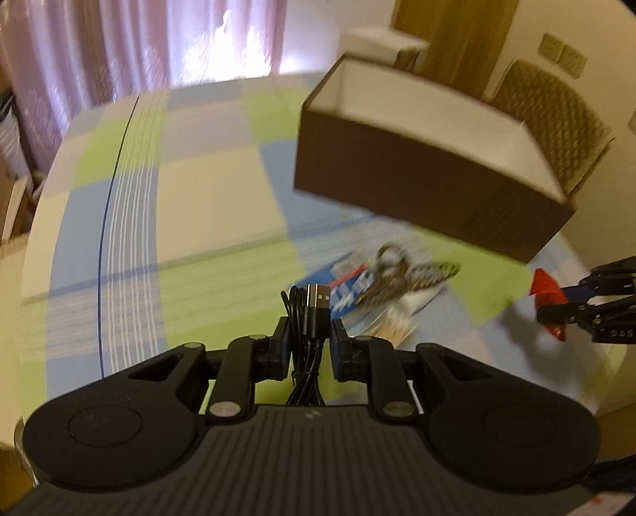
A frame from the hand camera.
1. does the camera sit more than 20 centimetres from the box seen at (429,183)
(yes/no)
Yes
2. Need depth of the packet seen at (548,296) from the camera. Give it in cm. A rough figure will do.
21 centimetres
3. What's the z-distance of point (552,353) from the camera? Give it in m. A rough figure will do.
0.27 metres
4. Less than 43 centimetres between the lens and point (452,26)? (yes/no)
No
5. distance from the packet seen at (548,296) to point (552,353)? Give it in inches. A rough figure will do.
5 inches
